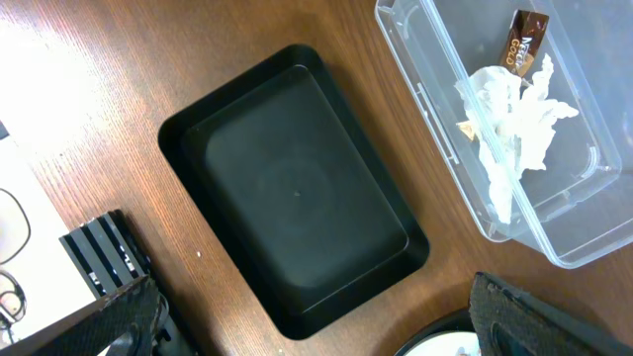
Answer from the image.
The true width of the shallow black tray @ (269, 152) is 0.197 m.
